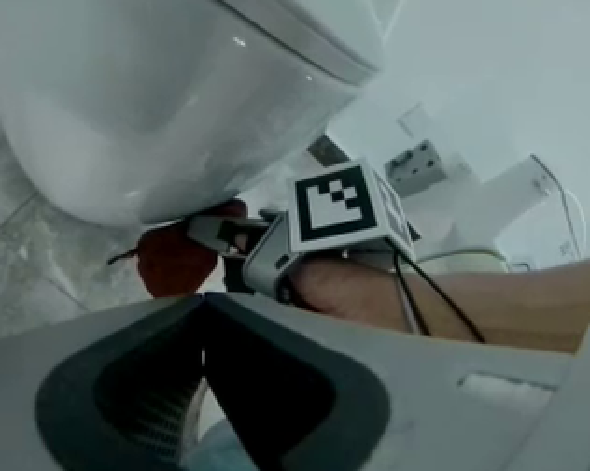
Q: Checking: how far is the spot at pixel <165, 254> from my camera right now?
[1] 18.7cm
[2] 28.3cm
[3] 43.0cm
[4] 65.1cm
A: 2
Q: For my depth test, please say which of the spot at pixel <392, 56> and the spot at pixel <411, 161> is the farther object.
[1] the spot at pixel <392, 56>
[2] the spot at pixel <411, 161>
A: 1
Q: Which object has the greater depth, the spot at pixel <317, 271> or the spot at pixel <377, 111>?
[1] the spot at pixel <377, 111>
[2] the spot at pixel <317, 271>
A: 1
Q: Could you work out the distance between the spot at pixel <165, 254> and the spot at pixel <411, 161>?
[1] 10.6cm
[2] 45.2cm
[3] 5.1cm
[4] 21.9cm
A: 2
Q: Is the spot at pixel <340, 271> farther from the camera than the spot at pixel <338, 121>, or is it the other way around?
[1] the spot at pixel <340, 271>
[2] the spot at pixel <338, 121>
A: 2
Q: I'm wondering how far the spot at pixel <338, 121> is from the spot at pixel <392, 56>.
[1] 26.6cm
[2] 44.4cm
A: 1
